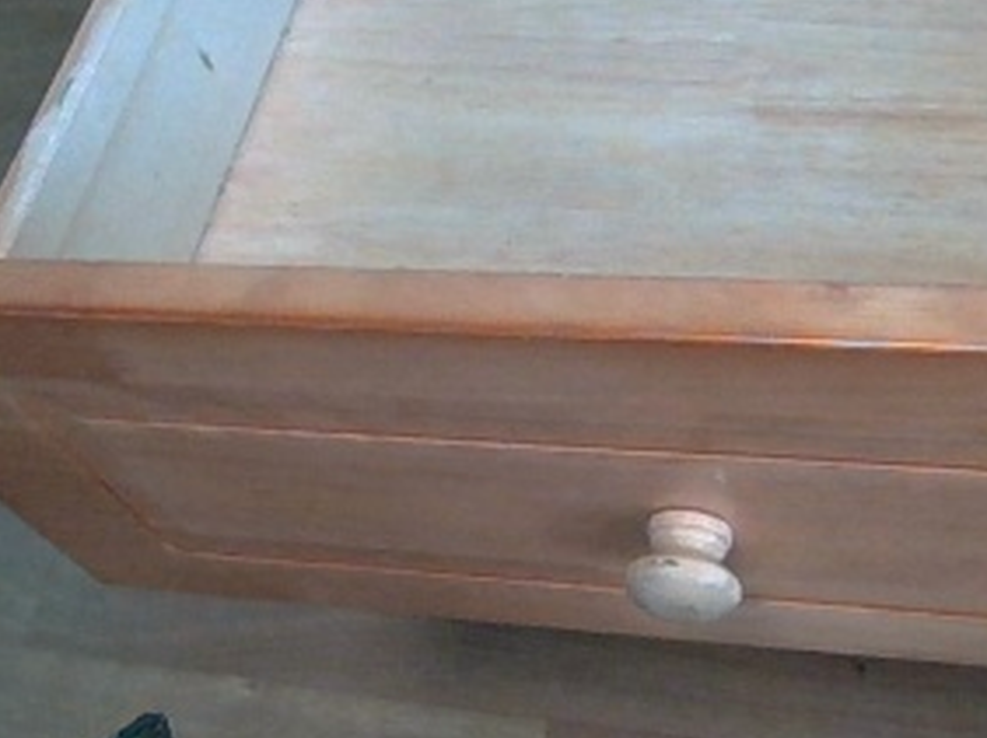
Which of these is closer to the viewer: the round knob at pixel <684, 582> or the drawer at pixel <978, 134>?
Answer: the round knob
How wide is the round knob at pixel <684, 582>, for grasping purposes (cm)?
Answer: 1.9cm
